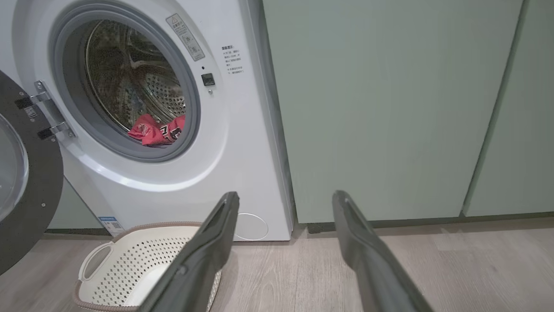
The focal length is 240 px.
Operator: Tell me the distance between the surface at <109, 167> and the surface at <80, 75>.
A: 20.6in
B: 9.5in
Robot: B: 9.5in
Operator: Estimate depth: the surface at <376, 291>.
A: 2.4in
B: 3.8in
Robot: A: 2.4in
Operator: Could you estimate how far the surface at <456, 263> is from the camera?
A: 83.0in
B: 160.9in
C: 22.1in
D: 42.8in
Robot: C: 22.1in
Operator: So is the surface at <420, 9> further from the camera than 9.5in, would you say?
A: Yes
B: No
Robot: A: Yes
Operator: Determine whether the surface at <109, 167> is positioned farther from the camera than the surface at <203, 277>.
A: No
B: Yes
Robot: B: Yes
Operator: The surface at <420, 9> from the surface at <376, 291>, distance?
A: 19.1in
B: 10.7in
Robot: A: 19.1in
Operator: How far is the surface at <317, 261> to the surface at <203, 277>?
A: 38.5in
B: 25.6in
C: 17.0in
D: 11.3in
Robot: B: 25.6in
